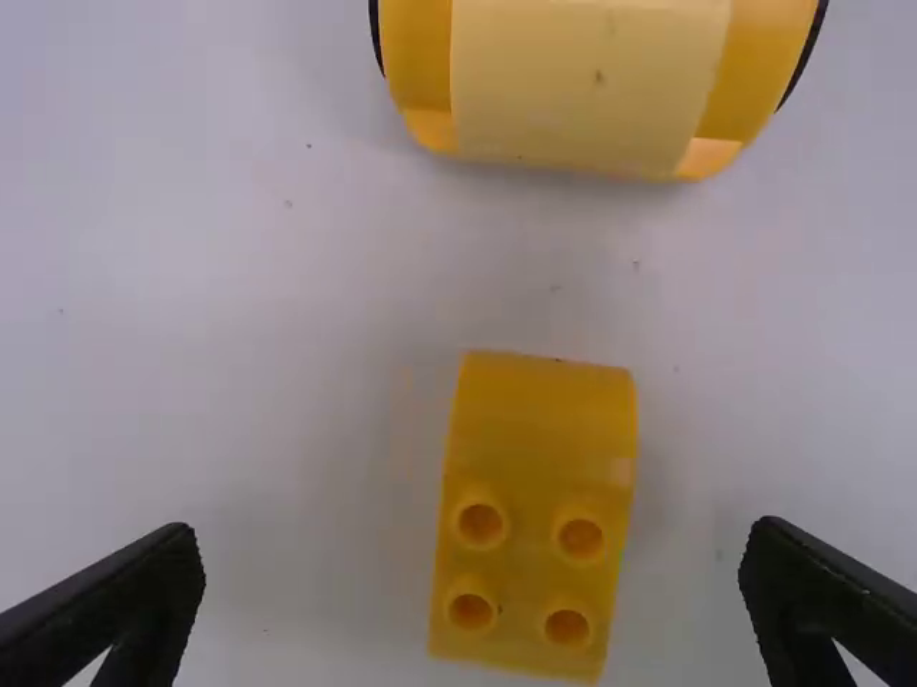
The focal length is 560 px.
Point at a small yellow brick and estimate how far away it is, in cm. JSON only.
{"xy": [533, 474], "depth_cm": 9.0}
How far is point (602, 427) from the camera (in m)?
0.092
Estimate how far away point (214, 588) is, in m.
0.127
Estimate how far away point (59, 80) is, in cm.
11.2
